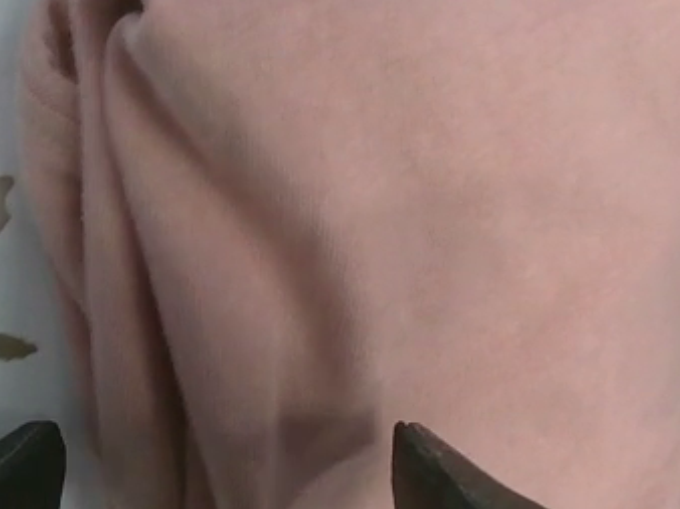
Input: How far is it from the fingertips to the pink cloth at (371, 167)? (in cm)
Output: 5.9
